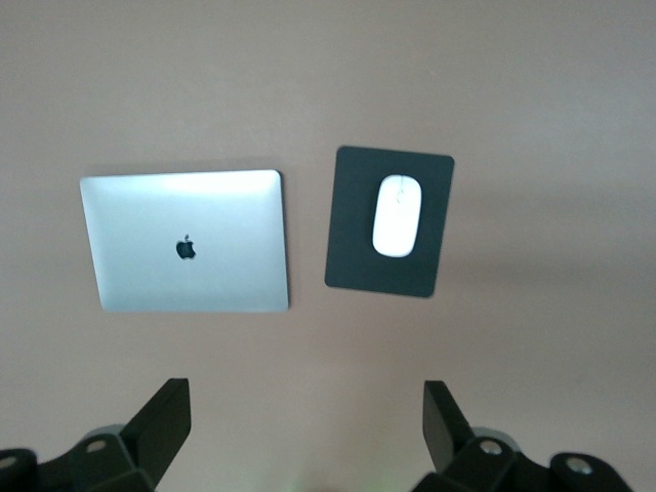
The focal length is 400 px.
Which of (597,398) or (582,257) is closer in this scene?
(582,257)

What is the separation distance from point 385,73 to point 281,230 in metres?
0.26

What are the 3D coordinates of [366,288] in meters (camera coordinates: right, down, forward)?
(0.053, 0.057, 0.600)

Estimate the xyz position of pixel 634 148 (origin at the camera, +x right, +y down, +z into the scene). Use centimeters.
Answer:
(40.8, -13.7, 52.8)

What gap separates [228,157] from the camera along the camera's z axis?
57.1 centimetres

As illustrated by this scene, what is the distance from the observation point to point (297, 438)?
0.67 meters

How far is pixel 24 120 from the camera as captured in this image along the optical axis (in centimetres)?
58.0

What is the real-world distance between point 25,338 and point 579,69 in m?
0.94

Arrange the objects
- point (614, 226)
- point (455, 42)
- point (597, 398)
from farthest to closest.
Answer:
point (597, 398)
point (614, 226)
point (455, 42)

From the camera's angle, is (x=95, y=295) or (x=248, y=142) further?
(x=95, y=295)

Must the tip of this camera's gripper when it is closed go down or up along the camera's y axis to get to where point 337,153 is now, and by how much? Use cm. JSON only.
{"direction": "up", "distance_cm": 19.9}

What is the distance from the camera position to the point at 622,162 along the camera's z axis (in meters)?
0.53

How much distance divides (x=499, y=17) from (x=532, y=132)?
0.15 meters

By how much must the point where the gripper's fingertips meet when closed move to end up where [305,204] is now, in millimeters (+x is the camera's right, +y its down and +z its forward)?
(-26, -129, 414)

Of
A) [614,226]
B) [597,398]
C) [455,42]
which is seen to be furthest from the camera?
[597,398]

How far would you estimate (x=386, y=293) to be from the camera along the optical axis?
0.60 metres

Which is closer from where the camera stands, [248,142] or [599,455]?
[248,142]

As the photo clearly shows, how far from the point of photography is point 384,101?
539 mm

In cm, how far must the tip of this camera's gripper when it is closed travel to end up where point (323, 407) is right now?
52.5

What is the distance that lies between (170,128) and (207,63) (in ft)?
0.35

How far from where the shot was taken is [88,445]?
0.333 ft

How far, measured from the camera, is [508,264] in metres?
0.58

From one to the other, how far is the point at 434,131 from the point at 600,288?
0.33 metres

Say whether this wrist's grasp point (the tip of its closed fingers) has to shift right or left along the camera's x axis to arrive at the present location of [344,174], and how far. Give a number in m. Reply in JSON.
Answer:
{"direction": "right", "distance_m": 0.030}

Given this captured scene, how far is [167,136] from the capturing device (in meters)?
0.57

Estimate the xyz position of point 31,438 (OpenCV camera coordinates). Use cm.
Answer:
(-53.8, 33.7, 70.8)

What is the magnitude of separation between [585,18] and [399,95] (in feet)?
0.81
